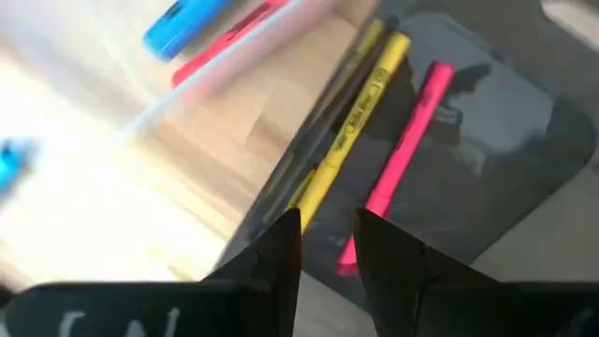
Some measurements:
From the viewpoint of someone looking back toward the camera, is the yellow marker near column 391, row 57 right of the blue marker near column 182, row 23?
No
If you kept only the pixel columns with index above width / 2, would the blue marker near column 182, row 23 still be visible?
No
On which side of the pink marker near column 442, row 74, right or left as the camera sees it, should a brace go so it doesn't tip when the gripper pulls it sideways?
Left
